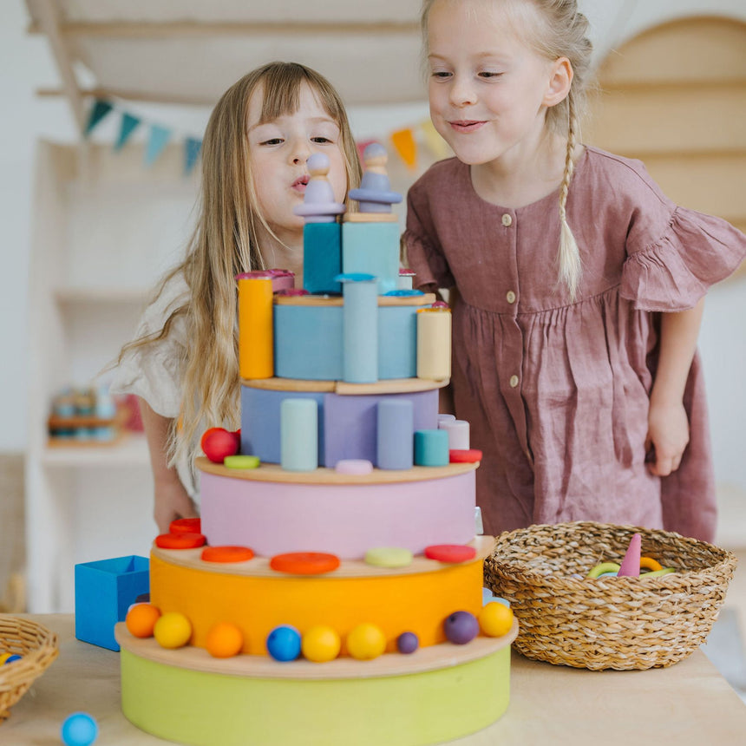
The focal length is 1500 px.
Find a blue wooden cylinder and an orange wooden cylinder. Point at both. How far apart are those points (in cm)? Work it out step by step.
Blue wooden cylinder: at (360, 328), depth: about 142.9 cm
Orange wooden cylinder: at (317, 600), depth: about 138.9 cm
Difference in the image plane: about 25.6 cm
Depth difference = 142.9 - 138.9 = 4.0 cm
Total distance = sqrt(difference in the image plane^2 + depth difference^2) = sqrt(25.6^2 + 4.0^2) = 25.9 cm
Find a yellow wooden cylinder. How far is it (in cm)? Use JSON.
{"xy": [255, 328], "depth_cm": 148.4}
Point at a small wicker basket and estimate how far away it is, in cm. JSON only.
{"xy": [611, 599], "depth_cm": 151.3}
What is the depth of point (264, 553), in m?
1.43
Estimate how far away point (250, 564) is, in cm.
140.7
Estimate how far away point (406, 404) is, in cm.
142.1
